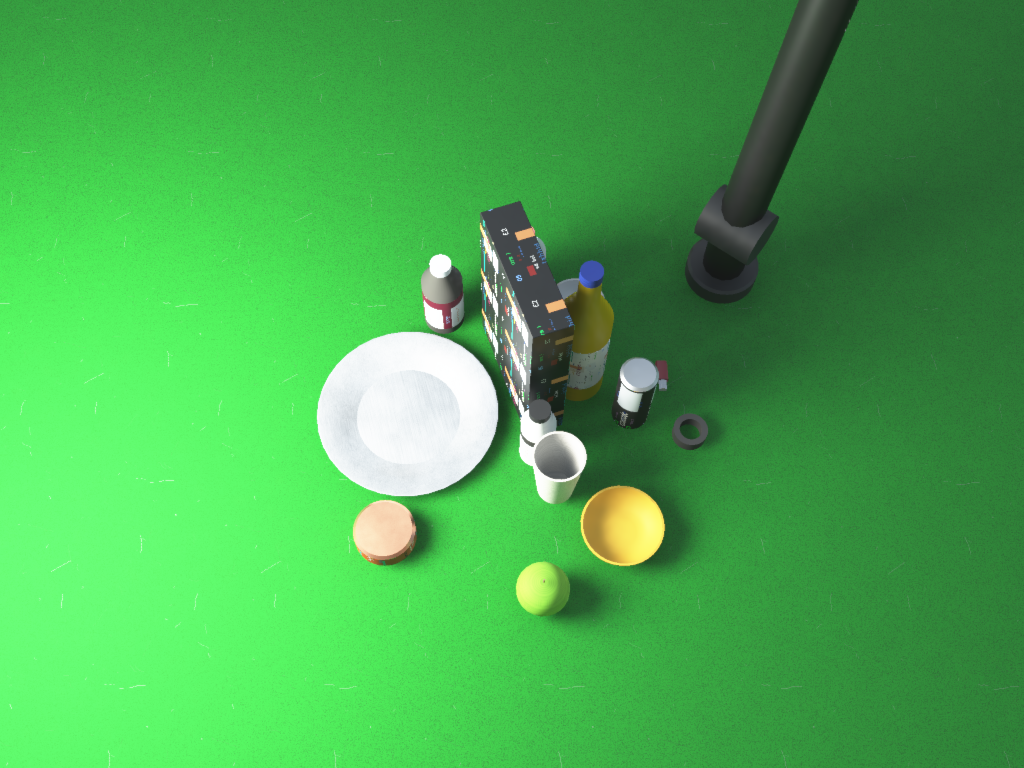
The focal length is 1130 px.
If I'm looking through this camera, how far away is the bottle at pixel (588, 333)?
Around 4.9 ft.
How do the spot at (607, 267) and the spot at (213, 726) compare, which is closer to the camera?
The spot at (213, 726) is the nearer one.
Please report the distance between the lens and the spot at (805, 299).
I'd estimate 5.7 ft.
